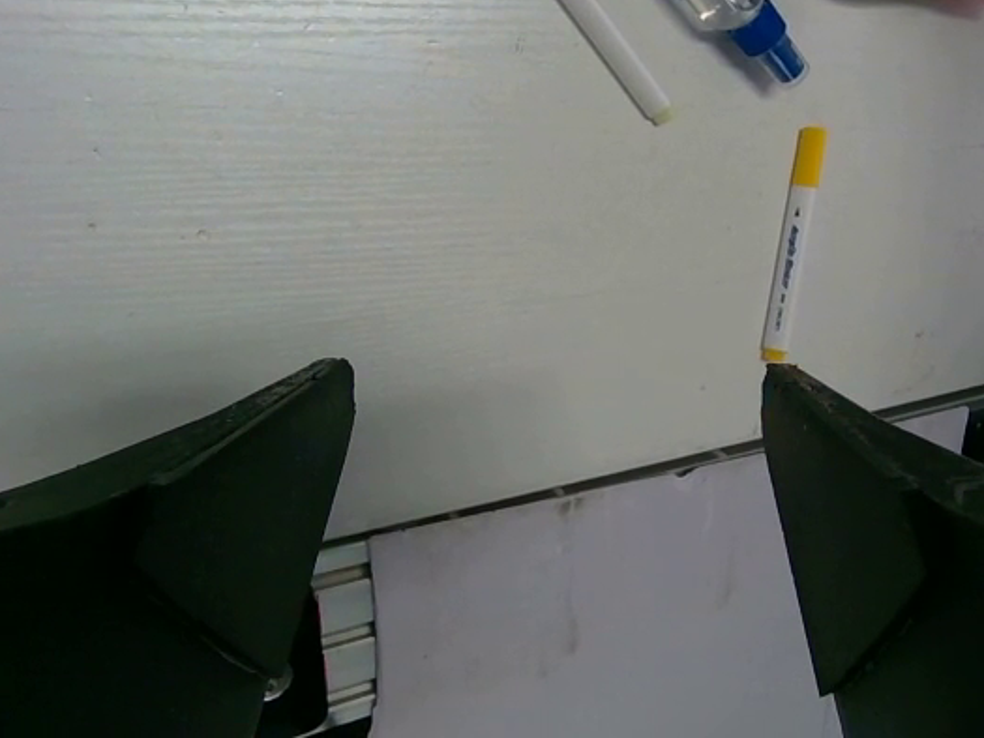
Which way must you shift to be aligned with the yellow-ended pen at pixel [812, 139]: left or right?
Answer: My answer: right.
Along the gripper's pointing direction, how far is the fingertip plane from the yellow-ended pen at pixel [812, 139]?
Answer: Still 0.216 meters.
